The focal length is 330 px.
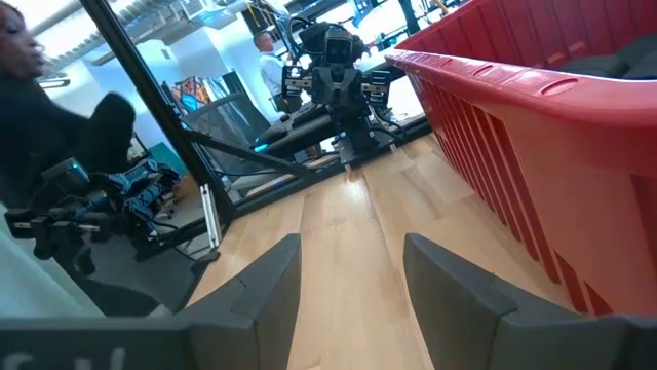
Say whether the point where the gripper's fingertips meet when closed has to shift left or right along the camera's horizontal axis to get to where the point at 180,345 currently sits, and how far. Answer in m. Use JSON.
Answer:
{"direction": "left", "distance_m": 0.026}

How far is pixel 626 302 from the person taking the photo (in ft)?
0.492

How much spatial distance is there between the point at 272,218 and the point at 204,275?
173 millimetres

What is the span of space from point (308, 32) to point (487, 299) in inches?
23.83

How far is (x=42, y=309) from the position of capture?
5.899ft

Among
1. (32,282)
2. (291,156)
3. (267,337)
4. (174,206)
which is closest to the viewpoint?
(267,337)

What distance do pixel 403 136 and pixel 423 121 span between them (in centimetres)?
6.5

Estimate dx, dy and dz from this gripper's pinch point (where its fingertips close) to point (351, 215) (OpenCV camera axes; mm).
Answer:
(31, 28, 437)

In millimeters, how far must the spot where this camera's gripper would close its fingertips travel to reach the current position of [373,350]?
228

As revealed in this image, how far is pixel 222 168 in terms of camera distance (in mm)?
817

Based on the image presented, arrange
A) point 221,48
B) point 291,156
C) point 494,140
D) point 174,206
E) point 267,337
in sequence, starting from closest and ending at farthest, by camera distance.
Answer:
point 267,337 → point 494,140 → point 174,206 → point 291,156 → point 221,48

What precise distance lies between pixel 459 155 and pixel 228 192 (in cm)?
56.3

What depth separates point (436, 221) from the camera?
0.423 metres

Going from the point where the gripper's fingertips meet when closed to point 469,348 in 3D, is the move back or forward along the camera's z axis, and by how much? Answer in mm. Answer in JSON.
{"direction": "back", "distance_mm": 41}

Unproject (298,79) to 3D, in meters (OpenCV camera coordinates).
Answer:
(-0.046, -0.180, 0.559)

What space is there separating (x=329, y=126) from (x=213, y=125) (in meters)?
0.764

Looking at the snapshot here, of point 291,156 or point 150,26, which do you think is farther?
point 150,26

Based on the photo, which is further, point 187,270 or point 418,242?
point 187,270

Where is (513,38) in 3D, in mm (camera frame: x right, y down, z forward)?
(290, -229, 510)

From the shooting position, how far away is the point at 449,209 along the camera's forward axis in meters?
0.436

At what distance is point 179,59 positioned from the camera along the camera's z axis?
5.117 meters

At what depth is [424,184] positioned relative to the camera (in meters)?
0.522

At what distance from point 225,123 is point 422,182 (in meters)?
1.314

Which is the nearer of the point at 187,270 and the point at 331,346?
the point at 331,346

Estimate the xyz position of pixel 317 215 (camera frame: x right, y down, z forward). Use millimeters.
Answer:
(-15, 52, 606)

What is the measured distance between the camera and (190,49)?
5074 millimetres

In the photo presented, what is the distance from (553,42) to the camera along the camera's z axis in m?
0.510
